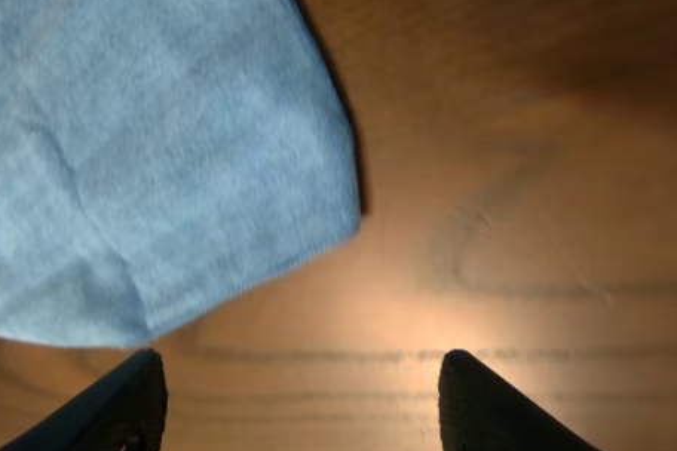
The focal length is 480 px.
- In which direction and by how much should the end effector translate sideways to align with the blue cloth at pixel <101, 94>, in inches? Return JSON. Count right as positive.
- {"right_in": -3.8}
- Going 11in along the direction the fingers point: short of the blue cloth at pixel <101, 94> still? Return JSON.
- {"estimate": false}
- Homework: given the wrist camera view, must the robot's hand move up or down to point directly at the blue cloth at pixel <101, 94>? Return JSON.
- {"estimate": "up"}
